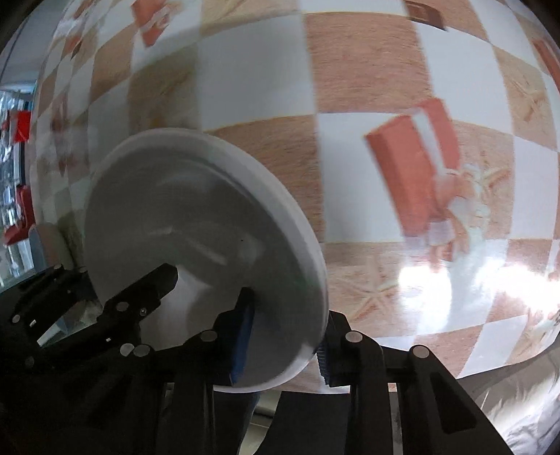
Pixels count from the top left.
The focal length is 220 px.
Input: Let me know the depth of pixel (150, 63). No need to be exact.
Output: The camera is 12 cm from pixel (150, 63).
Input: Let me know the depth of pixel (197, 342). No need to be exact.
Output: The camera is 7 cm from pixel (197, 342).
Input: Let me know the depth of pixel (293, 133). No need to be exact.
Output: The camera is 12 cm from pixel (293, 133).
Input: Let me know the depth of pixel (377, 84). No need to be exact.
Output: The camera is 10 cm from pixel (377, 84).
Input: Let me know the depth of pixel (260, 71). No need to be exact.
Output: The camera is 11 cm from pixel (260, 71).
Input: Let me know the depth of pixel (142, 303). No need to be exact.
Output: The camera is 10 cm from pixel (142, 303).
